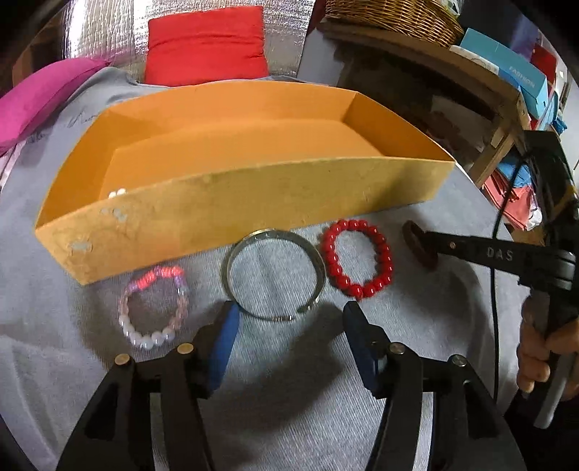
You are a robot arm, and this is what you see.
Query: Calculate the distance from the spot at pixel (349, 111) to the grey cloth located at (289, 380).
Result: 363 mm
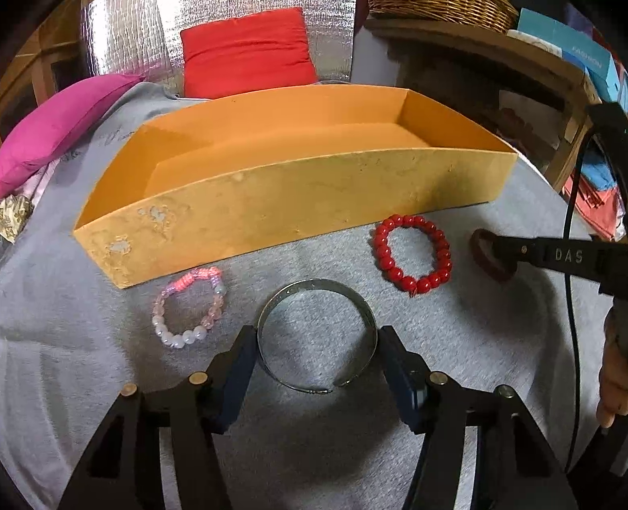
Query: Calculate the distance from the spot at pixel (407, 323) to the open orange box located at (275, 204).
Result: 100 mm
